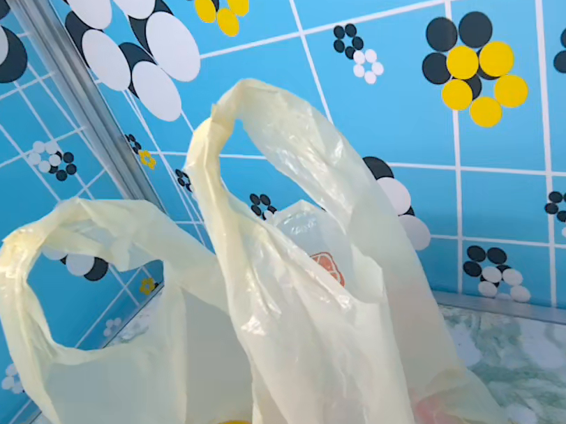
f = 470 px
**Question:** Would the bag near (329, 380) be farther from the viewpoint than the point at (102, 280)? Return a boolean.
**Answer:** False

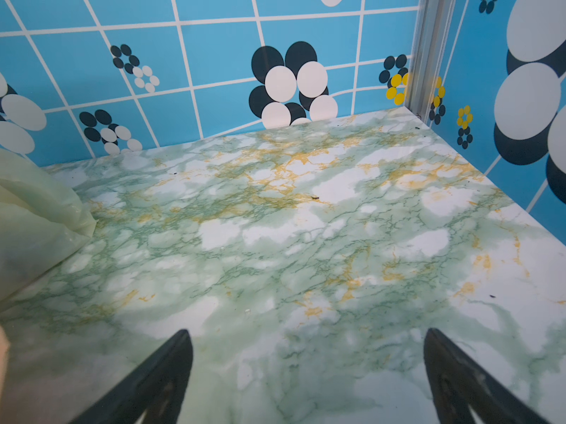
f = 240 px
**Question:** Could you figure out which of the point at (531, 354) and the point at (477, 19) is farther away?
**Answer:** The point at (477, 19)

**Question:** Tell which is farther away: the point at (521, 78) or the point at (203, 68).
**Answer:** The point at (203, 68)

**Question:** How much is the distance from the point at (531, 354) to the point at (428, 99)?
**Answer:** 15.8 in

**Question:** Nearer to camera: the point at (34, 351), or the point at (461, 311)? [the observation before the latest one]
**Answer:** The point at (34, 351)

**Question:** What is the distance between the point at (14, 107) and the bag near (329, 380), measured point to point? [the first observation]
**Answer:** 27.6 in

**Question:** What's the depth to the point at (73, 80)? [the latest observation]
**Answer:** 16.0 in

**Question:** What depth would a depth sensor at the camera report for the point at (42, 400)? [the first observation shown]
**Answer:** 11.6 in

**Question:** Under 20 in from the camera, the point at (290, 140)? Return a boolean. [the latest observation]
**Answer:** True

